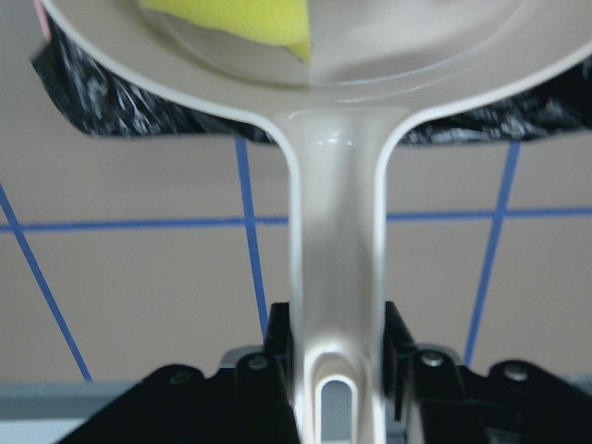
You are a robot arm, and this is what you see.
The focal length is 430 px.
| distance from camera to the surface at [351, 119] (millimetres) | 149 |
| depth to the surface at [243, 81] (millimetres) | 181 |
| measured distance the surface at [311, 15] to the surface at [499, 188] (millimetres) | 296 |
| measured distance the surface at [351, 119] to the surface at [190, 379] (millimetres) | 96 |
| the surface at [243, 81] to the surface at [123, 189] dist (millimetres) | 274 |
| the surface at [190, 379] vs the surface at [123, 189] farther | surface at [123, 189] |
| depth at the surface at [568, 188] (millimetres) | 405 |
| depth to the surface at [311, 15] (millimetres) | 178 |
